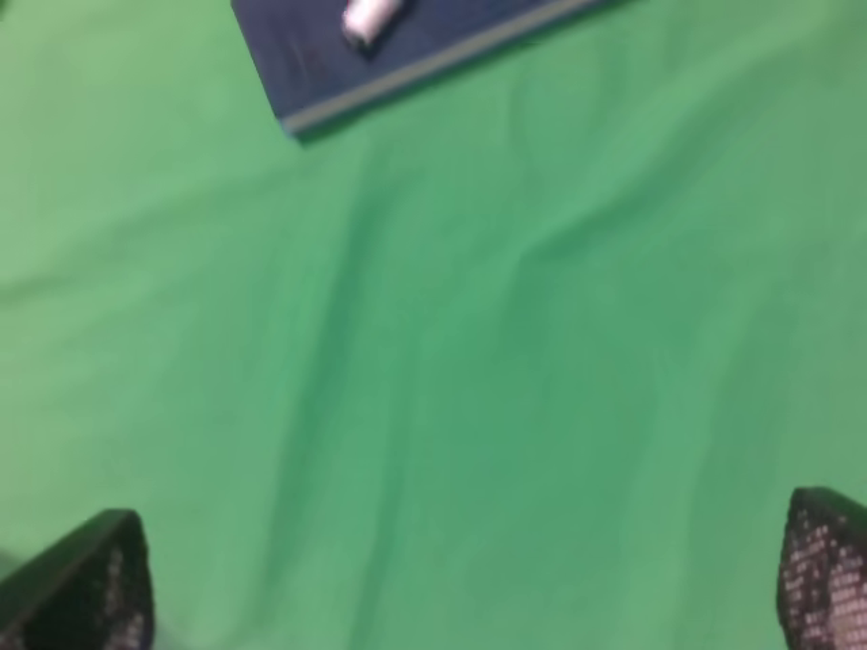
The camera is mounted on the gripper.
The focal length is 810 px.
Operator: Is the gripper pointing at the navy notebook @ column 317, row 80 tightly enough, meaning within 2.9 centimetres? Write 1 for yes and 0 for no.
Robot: 0
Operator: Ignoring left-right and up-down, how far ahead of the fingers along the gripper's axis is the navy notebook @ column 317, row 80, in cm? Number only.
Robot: 34
